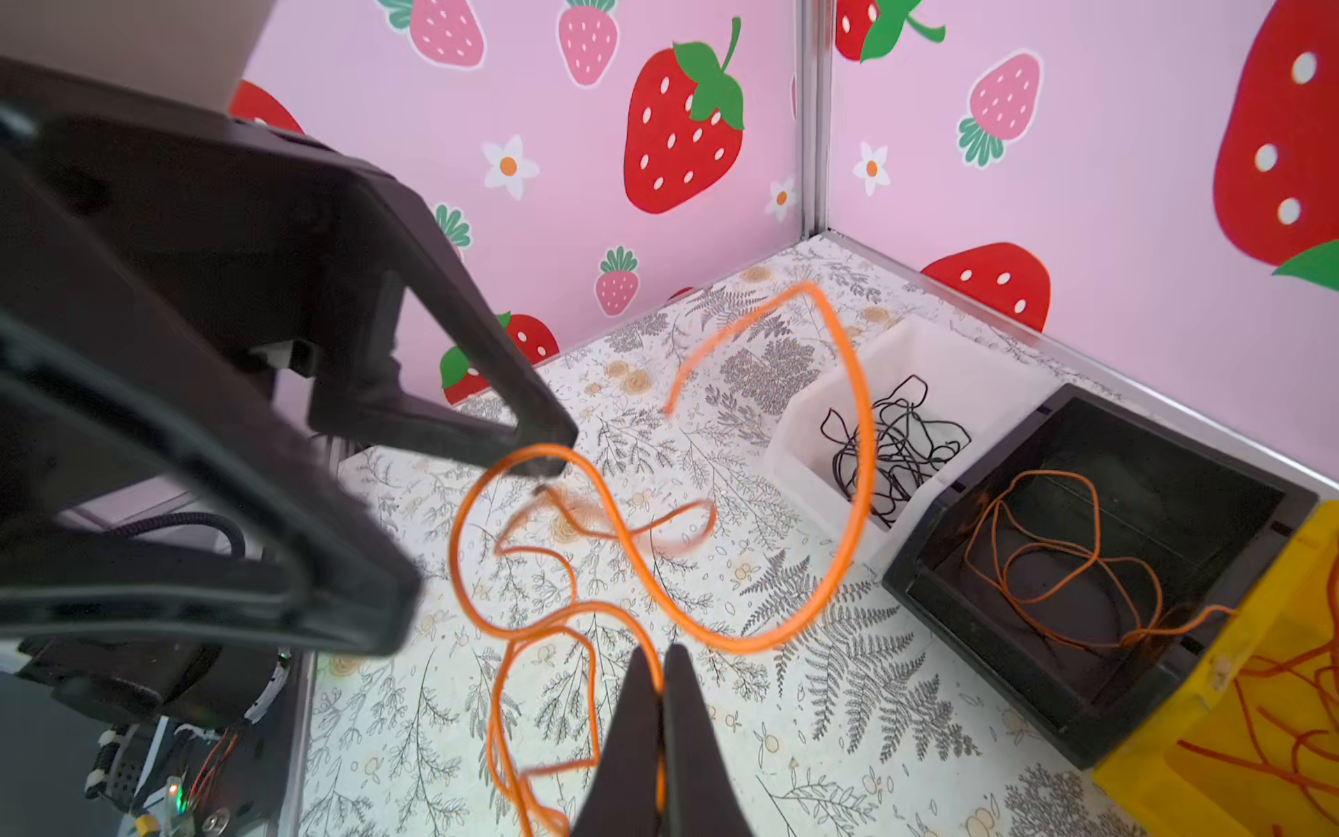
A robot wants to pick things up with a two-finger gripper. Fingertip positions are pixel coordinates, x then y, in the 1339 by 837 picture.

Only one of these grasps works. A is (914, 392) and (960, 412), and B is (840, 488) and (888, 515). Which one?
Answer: B

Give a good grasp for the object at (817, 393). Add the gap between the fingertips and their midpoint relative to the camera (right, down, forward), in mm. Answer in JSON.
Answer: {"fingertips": [[835, 470], [896, 506]], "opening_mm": 47, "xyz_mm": [146, 55, 338]}

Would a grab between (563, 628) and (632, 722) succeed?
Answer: No

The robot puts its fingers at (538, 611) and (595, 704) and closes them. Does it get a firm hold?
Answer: Yes

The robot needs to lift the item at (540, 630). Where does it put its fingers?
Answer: [[545, 666], [560, 599]]

